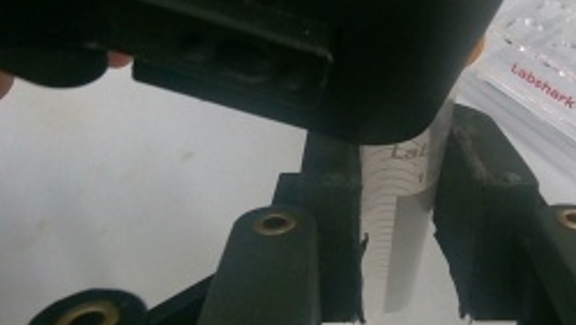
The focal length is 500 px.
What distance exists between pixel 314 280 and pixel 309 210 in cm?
1.6

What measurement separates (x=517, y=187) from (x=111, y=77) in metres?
0.260

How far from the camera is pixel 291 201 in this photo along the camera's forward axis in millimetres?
85

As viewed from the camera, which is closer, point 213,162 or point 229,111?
point 213,162

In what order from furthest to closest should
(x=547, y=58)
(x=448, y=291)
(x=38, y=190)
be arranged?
(x=38, y=190) > (x=547, y=58) > (x=448, y=291)

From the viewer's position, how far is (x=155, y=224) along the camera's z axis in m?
0.225

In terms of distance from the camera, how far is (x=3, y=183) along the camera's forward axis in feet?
0.820

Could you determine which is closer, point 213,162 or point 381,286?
point 381,286

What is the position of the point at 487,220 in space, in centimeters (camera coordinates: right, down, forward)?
(3.1, 0.9, 7.4)

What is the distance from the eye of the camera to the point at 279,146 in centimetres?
24.6

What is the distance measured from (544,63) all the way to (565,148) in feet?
0.138

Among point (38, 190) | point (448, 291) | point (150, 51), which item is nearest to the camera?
point (150, 51)

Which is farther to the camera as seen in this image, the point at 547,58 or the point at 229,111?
the point at 229,111

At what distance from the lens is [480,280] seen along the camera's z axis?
3.07 inches

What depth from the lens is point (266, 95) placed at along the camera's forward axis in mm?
56

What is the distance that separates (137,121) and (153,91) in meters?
0.022

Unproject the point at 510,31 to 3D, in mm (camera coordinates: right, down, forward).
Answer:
(110, -65, 233)

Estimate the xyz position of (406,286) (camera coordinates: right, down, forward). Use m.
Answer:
(0.028, 0.029, 0.116)

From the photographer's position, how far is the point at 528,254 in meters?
0.072

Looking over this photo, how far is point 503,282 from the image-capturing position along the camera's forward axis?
3.05 inches

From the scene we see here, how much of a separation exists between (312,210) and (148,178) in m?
0.177

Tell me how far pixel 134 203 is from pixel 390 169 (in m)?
0.171

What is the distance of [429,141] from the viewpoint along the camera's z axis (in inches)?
3.24
